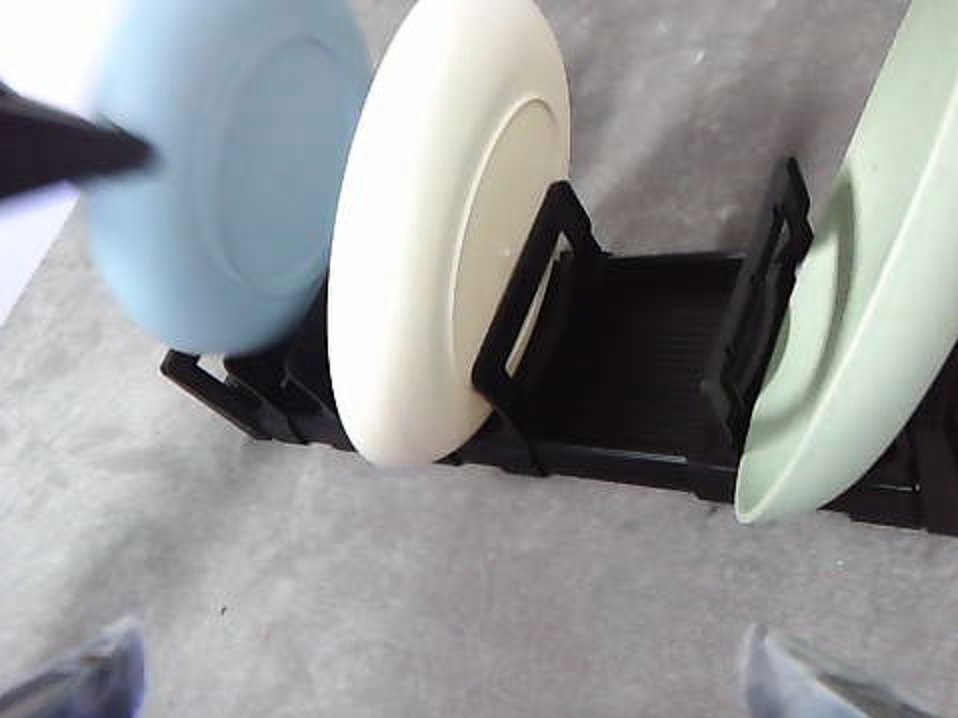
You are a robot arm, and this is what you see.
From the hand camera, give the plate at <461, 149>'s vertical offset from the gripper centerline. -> Up 6.6 cm
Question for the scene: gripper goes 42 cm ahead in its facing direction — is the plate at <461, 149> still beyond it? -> No
